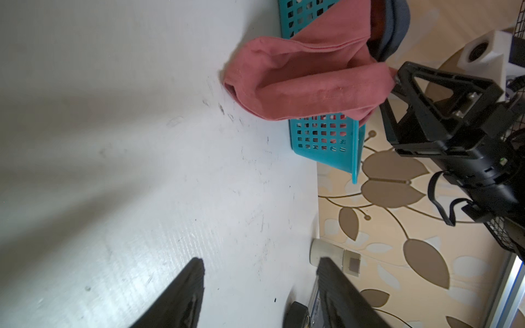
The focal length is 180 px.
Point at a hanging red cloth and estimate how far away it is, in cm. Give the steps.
Position in the image: (306, 82)
Edges: (246, 109), (369, 54)
Size in the image = √((369 - 246)² + (109 - 54)²) = 135 px
Physical size ≈ 14.5 cm
Depth = focal length × physical size / size in the image = 180 × 14.5 / 135 = 19.3 cm
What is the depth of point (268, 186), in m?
0.257
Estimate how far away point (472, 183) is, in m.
0.224
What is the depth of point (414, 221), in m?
0.474
